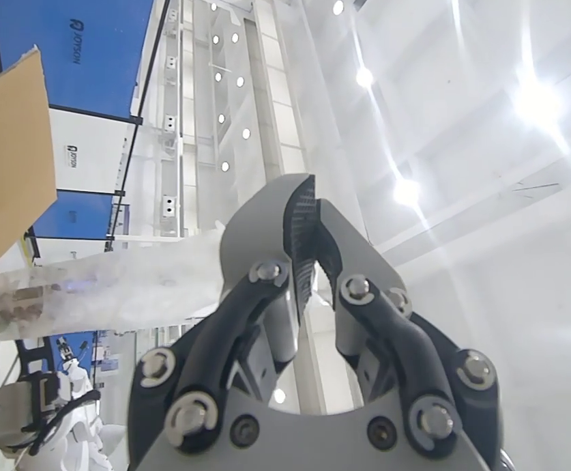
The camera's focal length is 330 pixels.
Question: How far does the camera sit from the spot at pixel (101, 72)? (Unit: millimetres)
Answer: 2447

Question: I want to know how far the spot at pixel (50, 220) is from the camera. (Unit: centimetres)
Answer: 412.1

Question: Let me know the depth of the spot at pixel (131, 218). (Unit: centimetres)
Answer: 597.6

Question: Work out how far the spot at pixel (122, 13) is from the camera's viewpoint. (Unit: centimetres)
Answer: 207.0

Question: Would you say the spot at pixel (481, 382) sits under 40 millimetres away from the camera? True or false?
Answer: false

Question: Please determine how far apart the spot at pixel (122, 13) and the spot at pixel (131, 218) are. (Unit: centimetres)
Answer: 439.7

